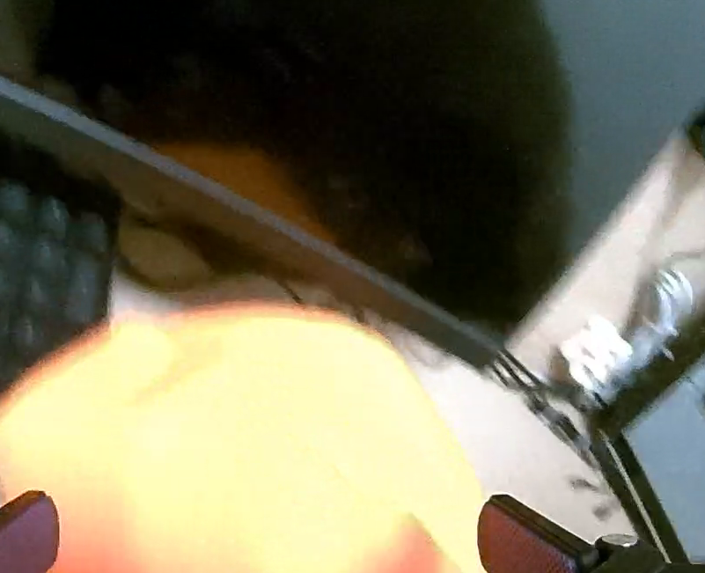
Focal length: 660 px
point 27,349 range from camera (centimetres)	21.4
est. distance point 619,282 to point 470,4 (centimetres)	46.8
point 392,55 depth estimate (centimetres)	23.8
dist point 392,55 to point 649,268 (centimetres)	49.0
